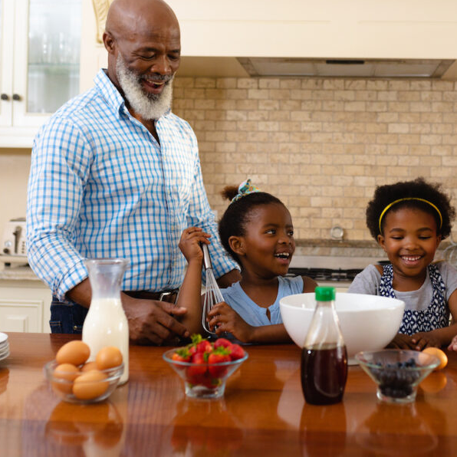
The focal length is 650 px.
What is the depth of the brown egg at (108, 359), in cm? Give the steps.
Endpoints: (95, 359), (122, 359)
True span ≈ 4.5 cm
Apparent span = 122 − 95 = 27 px
Distance from the camera = focal length × true span ÷ apparent span = 650 × 4.5 ÷ 27 = 108.3 cm
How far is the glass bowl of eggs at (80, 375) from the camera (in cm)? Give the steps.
Endpoints: (46, 367), (124, 367)
True span ≈ 12.4 cm
Apparent span = 124 − 46 = 78 px
Distance from the camera = focal length × true span ÷ apparent span = 650 × 12.4 ÷ 78 = 103.3 cm
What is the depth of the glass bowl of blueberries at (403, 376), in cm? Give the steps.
Endpoints: (357, 358), (439, 362)
True span ≈ 13.6 cm
Apparent span = √((439 − 357)² + (362 − 358)²) = 82 px
Distance from the camera = focal length × true span ÷ apparent span = 650 × 13.6 ÷ 82 = 107.8 cm
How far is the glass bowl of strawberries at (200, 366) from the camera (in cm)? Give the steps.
Endpoints: (163, 357), (247, 357)
True span ≈ 13.7 cm
Apparent span = 247 − 163 = 84 px
Distance from the camera = focal length × true span ÷ apparent span = 650 × 13.7 ÷ 84 = 106.0 cm
